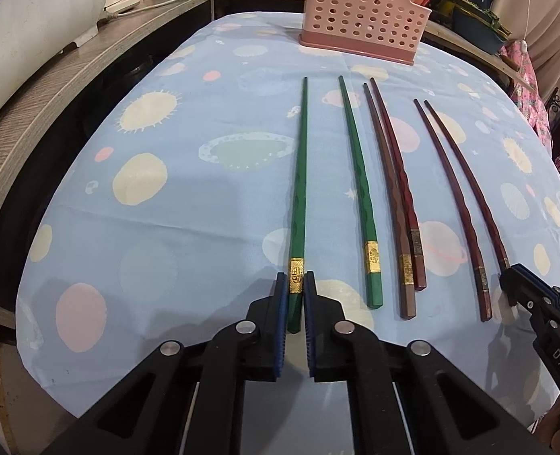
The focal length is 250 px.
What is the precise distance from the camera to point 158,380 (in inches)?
2.01

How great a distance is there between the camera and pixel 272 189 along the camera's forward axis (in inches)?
6.30

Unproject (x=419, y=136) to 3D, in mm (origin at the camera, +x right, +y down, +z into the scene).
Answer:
(131, -85, 196)

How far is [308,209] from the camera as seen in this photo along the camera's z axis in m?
0.154

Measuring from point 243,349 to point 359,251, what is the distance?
0.096 m

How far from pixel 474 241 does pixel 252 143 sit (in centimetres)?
18.6

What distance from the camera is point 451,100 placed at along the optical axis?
24.1 centimetres

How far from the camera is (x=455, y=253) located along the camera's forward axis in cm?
14.2

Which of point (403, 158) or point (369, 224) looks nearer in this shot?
point (369, 224)

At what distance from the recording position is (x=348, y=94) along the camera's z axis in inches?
8.59

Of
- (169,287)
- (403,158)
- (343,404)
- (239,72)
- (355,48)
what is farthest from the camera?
(355,48)

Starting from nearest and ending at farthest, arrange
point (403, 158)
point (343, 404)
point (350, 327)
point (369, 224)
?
1. point (350, 327)
2. point (343, 404)
3. point (369, 224)
4. point (403, 158)

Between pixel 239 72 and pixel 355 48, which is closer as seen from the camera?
pixel 239 72

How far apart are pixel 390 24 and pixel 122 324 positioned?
43.3cm

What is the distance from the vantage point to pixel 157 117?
193 millimetres

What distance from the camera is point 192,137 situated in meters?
0.180

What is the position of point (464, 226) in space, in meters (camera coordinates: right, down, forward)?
(0.141, 0.001, 0.152)

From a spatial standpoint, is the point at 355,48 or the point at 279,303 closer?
the point at 279,303

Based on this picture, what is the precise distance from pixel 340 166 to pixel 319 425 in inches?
6.54

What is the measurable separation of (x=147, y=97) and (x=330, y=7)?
0.258 metres

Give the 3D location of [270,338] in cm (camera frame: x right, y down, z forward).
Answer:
(-0.3, 3.6, 7.5)

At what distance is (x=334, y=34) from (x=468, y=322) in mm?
365

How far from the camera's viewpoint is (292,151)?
6.95 inches
